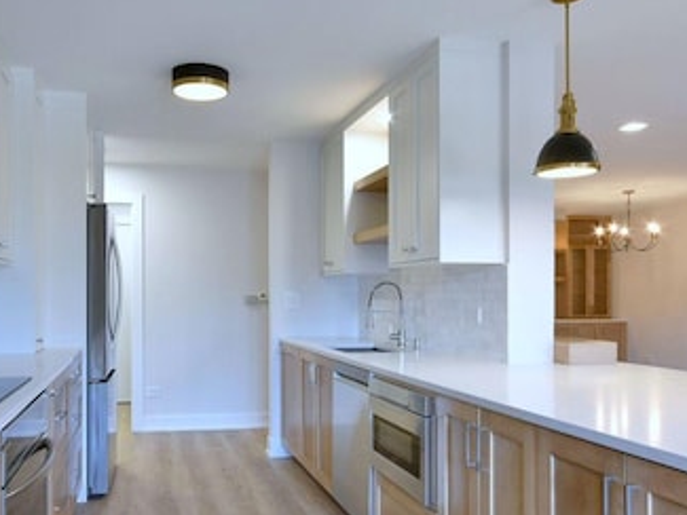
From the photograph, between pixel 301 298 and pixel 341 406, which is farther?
pixel 301 298

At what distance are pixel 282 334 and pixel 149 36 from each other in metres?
2.57

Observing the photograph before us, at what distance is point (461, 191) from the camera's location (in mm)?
3067

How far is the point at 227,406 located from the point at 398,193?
10.2 feet

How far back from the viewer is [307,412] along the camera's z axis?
4.13 metres

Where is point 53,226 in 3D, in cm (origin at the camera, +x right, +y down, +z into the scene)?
(-169, -17, 373)

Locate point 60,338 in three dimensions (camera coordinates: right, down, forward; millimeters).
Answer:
(-1656, 477, 3708)

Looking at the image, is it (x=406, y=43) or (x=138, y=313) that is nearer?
(x=406, y=43)

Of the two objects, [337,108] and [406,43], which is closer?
[406,43]

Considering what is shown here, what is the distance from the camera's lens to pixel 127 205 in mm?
5803

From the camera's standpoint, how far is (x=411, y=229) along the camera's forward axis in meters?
3.37

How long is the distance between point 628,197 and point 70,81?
22.8 feet

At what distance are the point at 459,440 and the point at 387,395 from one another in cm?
63

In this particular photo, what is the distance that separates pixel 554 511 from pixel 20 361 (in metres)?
2.31

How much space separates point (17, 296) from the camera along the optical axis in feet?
10.5

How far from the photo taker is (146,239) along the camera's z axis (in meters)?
5.80

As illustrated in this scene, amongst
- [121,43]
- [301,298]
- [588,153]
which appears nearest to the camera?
[588,153]

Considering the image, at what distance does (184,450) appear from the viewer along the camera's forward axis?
16.1 feet

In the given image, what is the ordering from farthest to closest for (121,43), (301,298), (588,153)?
(301,298) → (121,43) → (588,153)

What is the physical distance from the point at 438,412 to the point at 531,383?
343mm

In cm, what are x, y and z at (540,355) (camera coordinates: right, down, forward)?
(89, 46, 304)

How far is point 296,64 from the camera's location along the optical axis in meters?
3.33

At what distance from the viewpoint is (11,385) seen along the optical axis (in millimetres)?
2110
